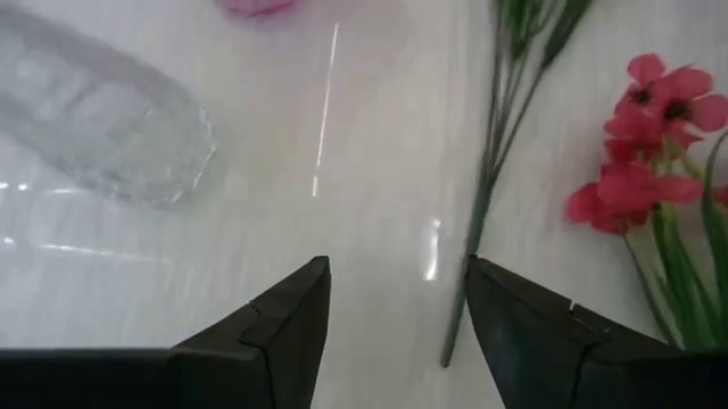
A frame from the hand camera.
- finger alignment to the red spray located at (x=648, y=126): right 119 mm, then up 34 mm
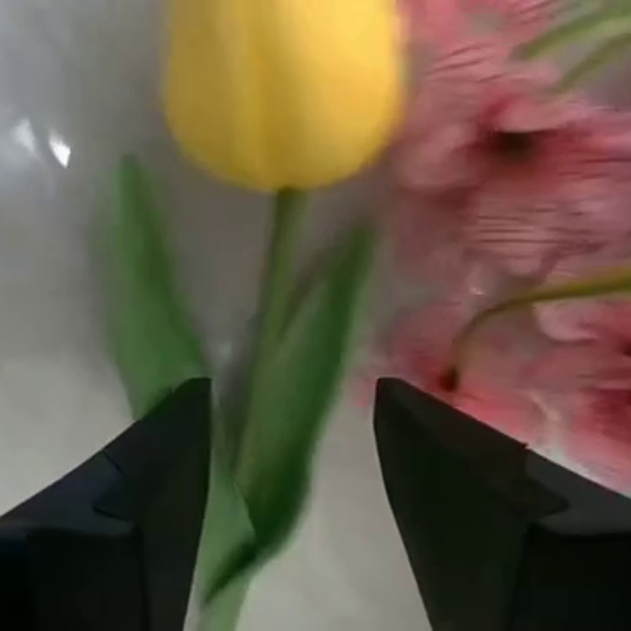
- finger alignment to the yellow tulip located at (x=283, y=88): left 7 mm, then up 58 mm
